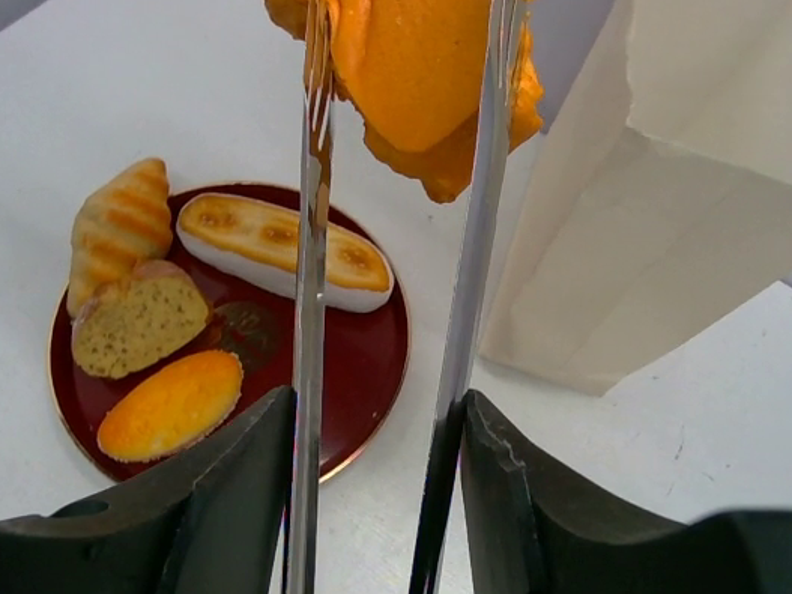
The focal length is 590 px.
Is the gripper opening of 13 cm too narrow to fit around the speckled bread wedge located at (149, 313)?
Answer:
No.
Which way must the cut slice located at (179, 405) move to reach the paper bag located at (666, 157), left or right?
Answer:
Right.
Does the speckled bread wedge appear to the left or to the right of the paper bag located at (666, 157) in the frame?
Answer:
Left.
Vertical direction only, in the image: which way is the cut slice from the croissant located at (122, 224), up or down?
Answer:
Down.
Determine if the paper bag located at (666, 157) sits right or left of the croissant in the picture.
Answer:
Right.
